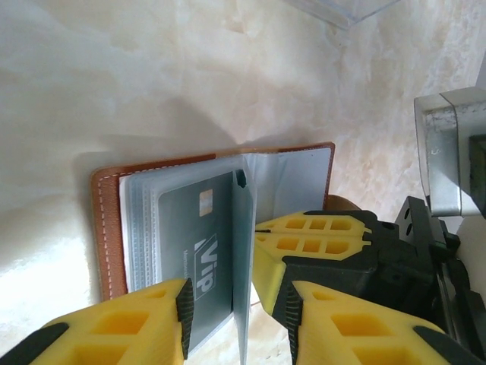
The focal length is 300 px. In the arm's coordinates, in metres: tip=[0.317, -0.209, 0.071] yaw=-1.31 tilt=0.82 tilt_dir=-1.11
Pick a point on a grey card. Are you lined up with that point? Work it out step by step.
Grey card: pixel (201, 251)
Spot straight below the gripper: (160, 244)
Gap right in the picture ≈ 0.021 m
Gap up in the picture ≈ -0.012 m
Picture right, in the arm's axes = (cos(yaw), sin(yaw)) = (cos(-1.31), sin(-1.31)) = (0.258, -0.966)
Picture up, in the arm's axes = (-sin(yaw), cos(yaw)) = (0.966, 0.258)
Move = gap right * picture right + gap up * picture up = 0.021 * (0.258, -0.966) + (-0.012) * (0.966, 0.258) = (-0.006, -0.023) m
New position = tip + move = (0.317, -0.209) + (-0.006, -0.023) = (0.311, -0.232) m
Length of the move = sqrt((-0.006)^2 + (-0.023)^2) = 0.024 m
Lined up (within 0.02 m)? 0.024 >= 0.02, so no
